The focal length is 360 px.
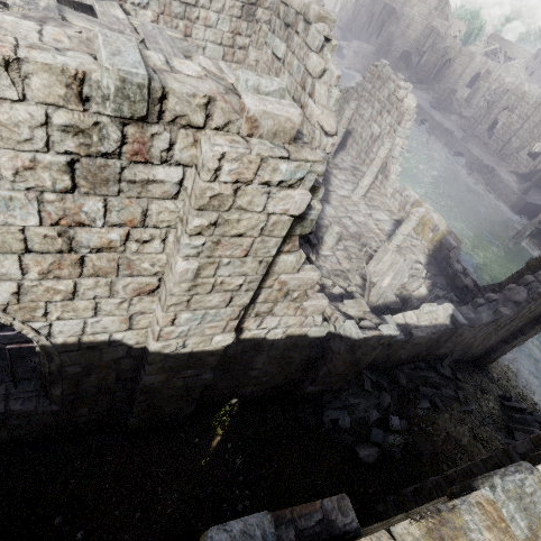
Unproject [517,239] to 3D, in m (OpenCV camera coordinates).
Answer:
(22.51, -2.73, 32.59)

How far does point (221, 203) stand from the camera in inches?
153

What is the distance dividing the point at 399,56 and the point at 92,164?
248 ft

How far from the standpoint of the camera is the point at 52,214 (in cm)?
365

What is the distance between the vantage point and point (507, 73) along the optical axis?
77032 mm

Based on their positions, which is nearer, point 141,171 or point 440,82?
point 141,171

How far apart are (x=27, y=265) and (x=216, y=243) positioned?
2084 mm

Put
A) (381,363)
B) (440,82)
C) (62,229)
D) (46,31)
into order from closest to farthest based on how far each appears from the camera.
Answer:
(46,31) < (62,229) < (381,363) < (440,82)

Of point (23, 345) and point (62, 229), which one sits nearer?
point (62, 229)

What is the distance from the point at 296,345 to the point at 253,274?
135 inches

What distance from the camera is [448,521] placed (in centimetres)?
207

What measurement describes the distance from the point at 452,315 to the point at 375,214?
9.03 meters

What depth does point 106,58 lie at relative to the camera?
2959 mm

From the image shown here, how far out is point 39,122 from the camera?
119 inches

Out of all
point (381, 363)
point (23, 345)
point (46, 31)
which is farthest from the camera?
point (381, 363)

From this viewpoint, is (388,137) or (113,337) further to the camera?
(388,137)

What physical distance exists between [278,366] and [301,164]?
226 inches

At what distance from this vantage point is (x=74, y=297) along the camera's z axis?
4605 mm

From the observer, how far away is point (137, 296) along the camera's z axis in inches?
196

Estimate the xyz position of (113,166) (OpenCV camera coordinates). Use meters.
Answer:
(-1.49, -0.98, 3.49)

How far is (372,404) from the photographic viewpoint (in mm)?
10417

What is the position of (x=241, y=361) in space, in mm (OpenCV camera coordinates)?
(-620, 2001, 7697)

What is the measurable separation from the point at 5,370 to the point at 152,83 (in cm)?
729
